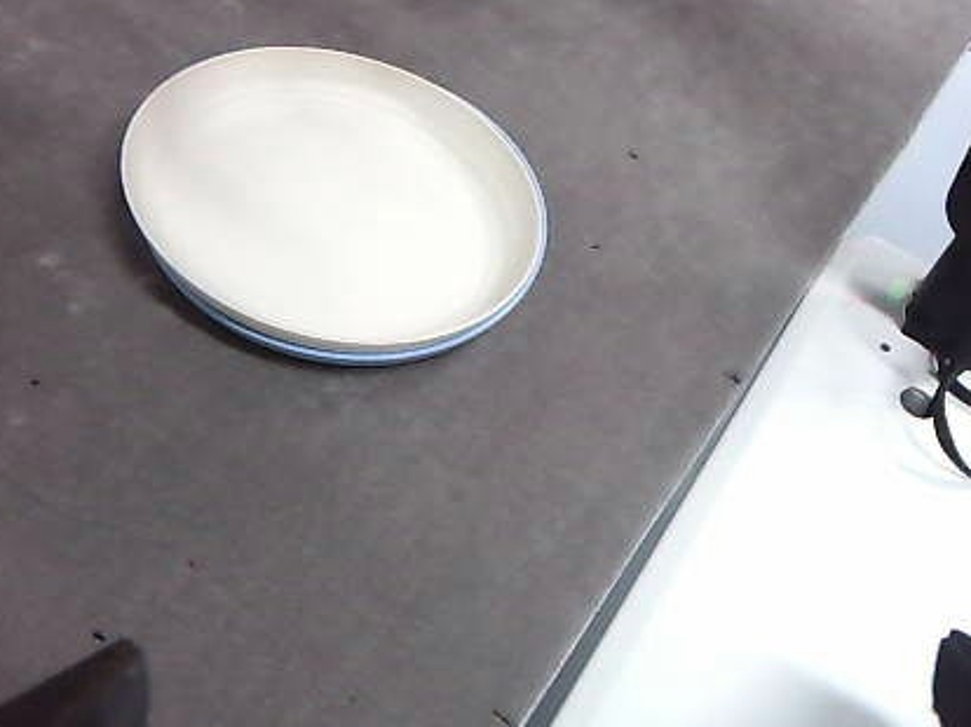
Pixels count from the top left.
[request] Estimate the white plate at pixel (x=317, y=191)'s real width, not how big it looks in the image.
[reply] 206 mm
